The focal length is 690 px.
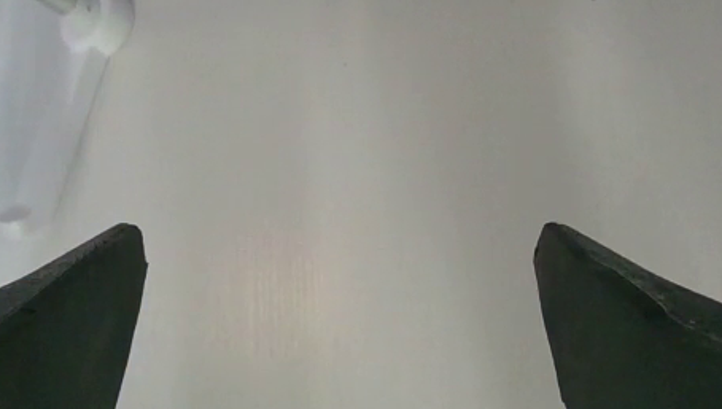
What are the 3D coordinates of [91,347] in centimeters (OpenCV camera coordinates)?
(-4.6, 2.4, 11.7)

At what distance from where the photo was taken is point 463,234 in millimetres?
363

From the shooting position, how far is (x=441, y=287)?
361mm

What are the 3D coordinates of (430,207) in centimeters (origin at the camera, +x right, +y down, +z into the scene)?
(3.7, 0.1, 37.6)

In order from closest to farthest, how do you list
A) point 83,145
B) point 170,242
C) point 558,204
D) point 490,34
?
point 558,204 → point 490,34 → point 170,242 → point 83,145

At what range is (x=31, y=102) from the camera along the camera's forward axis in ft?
1.897

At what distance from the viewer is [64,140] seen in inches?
20.98

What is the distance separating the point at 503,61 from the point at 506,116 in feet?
0.110

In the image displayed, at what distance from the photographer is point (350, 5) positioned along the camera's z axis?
0.439 meters

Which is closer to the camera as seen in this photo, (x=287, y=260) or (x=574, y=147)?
(x=574, y=147)

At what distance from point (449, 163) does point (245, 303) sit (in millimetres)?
149

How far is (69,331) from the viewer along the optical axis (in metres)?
0.108

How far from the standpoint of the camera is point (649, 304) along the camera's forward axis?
0.099 metres

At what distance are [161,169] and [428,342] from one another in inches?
9.28

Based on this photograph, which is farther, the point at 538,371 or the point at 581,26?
the point at 581,26

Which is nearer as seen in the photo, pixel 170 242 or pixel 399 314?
pixel 399 314

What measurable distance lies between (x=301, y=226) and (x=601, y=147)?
0.176 meters

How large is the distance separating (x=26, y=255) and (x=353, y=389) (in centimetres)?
30.5

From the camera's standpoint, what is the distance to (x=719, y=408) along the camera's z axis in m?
0.080

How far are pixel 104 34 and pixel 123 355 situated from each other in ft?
1.518

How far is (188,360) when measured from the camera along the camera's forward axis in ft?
1.398

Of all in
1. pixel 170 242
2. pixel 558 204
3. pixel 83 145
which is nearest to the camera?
pixel 558 204

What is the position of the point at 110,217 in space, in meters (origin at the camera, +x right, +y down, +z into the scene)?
(-0.182, 0.009, 0.494)
